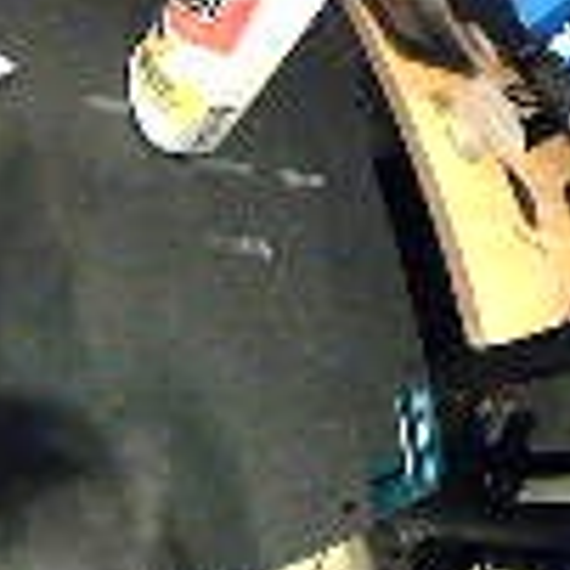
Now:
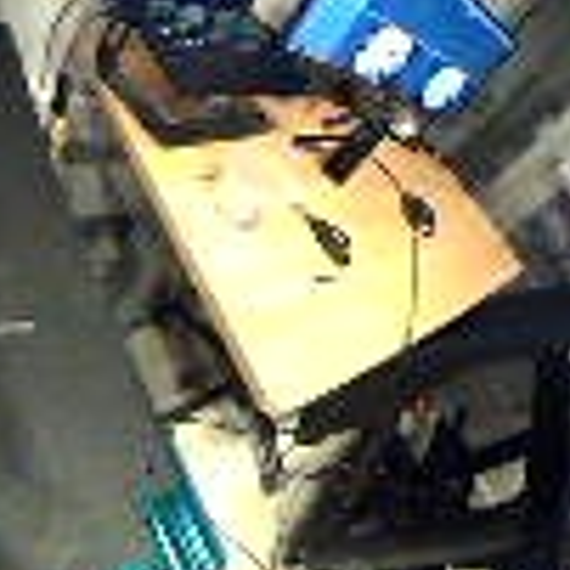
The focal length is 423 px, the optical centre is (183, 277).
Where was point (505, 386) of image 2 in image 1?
out of view
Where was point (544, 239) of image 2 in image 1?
out of view
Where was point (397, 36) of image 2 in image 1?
out of view
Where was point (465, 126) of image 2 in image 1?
out of view
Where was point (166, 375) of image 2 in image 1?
hidden
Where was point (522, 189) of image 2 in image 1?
out of view
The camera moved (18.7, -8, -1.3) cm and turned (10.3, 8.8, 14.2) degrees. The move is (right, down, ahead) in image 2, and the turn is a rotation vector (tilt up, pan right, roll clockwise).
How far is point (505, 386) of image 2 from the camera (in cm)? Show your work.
Match in image 1: out of view, so can't triangulate
Depth ≈ 154.6 cm
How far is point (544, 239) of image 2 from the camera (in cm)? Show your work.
Match in image 1: out of view, so can't triangulate
Depth ≈ 172.3 cm
